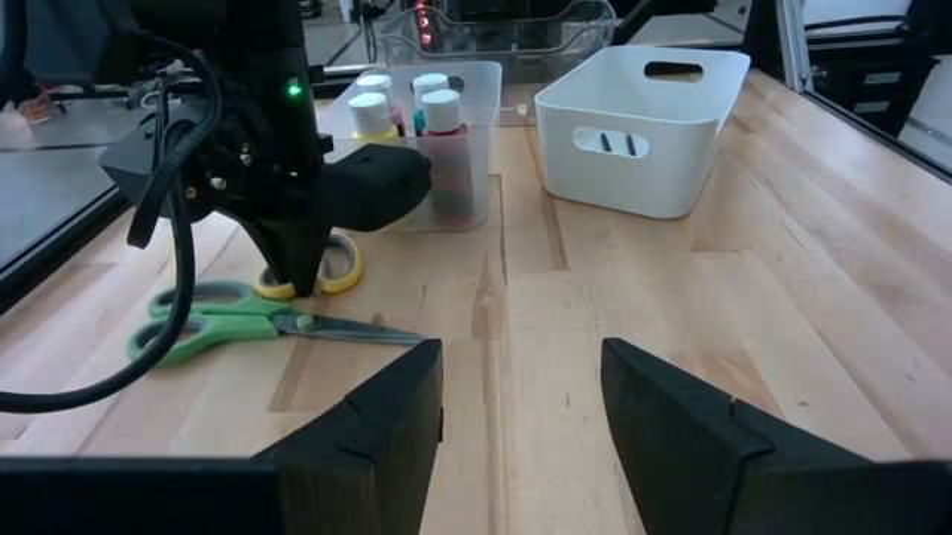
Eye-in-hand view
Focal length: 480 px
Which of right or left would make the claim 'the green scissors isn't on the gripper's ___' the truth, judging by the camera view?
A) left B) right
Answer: B
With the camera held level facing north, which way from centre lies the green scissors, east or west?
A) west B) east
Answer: A
